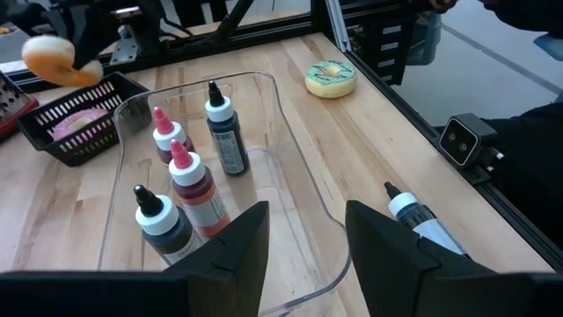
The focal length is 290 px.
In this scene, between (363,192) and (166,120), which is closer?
(166,120)

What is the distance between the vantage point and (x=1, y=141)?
17.59 inches

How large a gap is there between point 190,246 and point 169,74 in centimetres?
42.5

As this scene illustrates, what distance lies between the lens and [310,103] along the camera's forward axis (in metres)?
0.450

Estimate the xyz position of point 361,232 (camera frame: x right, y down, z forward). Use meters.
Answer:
(0.024, 0.023, 0.089)

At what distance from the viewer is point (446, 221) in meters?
0.290

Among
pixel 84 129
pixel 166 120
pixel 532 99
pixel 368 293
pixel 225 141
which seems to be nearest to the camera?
pixel 368 293

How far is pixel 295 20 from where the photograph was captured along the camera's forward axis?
642mm

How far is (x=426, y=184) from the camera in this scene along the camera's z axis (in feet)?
1.064

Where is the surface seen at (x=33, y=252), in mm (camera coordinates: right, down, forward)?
(-271, 99, 305)

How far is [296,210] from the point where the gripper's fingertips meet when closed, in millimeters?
209

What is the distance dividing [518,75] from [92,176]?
7.807 feet

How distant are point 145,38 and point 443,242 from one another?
23.82 inches

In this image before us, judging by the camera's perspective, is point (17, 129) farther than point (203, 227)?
Yes

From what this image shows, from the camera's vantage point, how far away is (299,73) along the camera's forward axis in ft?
1.691

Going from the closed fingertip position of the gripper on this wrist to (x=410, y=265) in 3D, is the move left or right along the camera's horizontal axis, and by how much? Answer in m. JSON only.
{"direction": "right", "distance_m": 0.018}

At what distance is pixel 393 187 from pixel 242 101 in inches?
11.00

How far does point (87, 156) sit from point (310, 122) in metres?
0.318

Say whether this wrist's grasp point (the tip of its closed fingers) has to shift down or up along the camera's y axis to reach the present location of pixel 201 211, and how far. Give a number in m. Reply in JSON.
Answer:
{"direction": "down", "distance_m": 0.029}

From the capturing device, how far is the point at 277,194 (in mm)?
332

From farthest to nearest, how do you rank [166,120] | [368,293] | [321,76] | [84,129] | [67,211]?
[321,76]
[84,129]
[67,211]
[166,120]
[368,293]

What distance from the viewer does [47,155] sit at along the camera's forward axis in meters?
0.415

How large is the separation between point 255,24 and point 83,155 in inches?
17.50

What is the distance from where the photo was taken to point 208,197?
0.261 meters

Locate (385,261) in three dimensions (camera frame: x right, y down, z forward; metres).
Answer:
(0.027, 0.026, 0.075)

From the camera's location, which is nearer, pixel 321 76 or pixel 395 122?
pixel 395 122

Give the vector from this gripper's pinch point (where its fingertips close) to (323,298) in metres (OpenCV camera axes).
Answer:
(0.024, 0.101, 0.139)
